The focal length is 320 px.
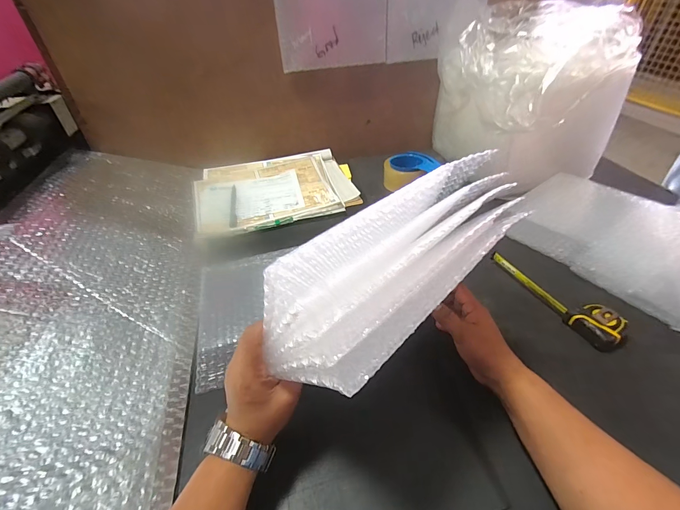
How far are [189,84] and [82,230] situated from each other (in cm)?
39.0

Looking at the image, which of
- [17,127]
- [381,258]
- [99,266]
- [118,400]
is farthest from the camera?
[17,127]

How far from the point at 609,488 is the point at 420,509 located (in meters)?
0.163

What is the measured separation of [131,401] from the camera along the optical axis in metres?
0.377

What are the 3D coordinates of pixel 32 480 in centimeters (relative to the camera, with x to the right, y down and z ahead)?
(-28.3, 20.8, 29.7)

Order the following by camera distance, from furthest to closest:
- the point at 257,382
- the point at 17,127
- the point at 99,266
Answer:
the point at 17,127 > the point at 99,266 > the point at 257,382

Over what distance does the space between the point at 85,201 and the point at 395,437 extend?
664mm

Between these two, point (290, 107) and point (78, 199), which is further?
point (290, 107)

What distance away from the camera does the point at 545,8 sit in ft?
2.343

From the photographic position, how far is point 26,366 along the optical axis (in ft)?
1.214

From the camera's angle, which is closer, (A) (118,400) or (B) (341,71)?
(A) (118,400)

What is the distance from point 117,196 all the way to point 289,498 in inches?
24.68

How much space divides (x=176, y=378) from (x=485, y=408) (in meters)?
0.381

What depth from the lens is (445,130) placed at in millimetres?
809

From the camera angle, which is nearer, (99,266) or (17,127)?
(99,266)

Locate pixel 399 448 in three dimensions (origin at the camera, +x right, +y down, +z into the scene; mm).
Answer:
(67, 216, 363)

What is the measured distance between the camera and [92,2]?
0.603 metres

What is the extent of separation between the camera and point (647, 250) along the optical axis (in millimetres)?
485

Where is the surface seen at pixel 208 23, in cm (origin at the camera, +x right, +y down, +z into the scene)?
(-27.3, -48.3, 66.8)

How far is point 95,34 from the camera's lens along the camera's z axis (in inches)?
24.99

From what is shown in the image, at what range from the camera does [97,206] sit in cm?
60.2

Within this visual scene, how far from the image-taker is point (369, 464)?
1.140 ft

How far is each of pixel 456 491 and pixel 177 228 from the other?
1.961 ft
